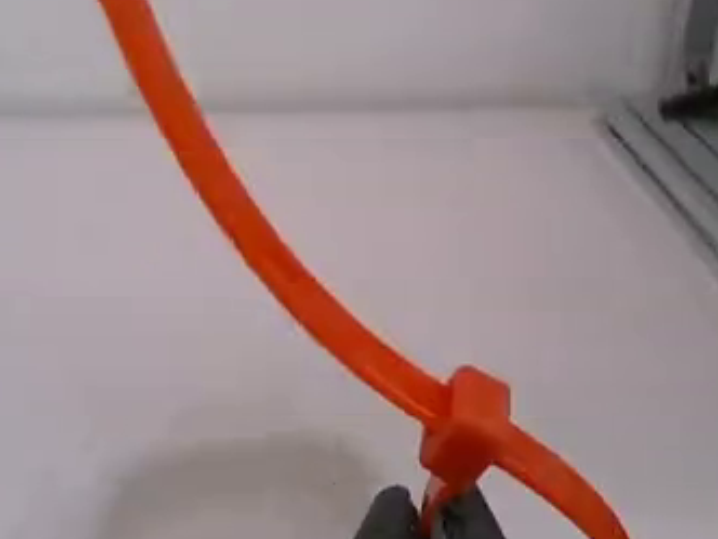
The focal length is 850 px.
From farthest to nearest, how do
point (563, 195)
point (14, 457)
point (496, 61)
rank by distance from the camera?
point (496, 61) > point (563, 195) > point (14, 457)

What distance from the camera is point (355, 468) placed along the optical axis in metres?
0.464

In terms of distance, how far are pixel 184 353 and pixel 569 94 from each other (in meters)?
0.560

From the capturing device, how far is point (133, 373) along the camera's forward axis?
53.4cm

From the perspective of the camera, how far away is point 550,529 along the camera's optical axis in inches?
16.89

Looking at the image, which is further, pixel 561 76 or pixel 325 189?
pixel 561 76

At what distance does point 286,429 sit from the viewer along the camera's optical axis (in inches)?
19.32

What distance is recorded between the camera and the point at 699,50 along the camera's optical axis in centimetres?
85.7

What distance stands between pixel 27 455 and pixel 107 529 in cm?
7.5

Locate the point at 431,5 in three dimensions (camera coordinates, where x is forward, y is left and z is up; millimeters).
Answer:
(852, -75, 272)

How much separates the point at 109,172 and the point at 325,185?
7.69 inches

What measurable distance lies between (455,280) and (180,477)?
10.03 inches

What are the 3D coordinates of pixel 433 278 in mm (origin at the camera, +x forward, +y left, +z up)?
(625, -56, -6)

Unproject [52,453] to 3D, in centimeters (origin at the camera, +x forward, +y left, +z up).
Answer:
(47.7, 16.5, -9.9)

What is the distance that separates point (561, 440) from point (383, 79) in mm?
520

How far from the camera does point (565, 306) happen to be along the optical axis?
1.950 feet

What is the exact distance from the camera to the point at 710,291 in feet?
2.004

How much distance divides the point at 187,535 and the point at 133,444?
7.7 cm

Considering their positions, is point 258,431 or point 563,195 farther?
point 563,195

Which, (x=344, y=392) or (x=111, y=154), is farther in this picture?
(x=111, y=154)

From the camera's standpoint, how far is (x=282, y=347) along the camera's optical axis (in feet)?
1.821

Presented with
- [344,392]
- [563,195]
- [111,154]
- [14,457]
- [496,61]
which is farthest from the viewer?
[496,61]

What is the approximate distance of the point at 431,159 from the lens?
80.4 cm
